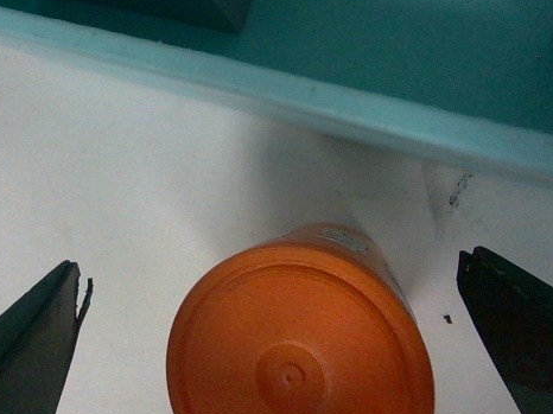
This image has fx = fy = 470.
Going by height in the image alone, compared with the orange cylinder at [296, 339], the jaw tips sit higher.
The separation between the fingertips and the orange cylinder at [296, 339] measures 2.2 cm.
